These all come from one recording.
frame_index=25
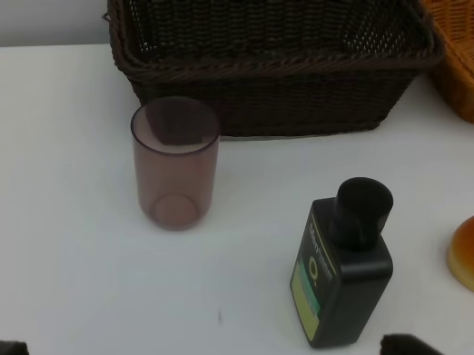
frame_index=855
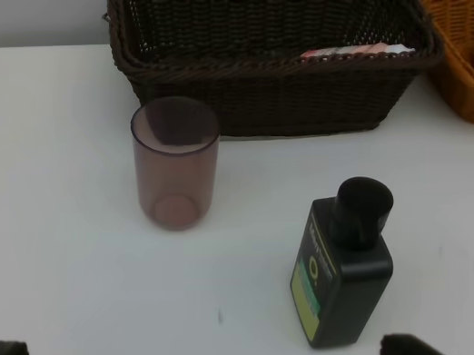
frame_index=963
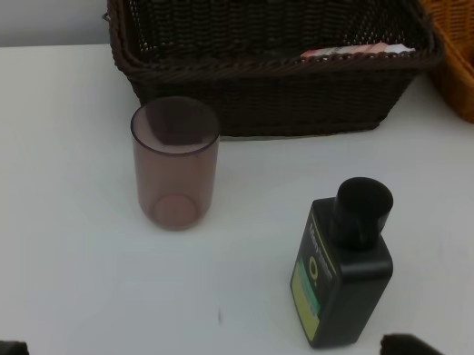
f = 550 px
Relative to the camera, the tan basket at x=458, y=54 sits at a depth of 55.4 cm.
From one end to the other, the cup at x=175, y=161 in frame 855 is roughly 11.1 cm.
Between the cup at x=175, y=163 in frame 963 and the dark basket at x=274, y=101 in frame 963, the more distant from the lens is the dark basket.
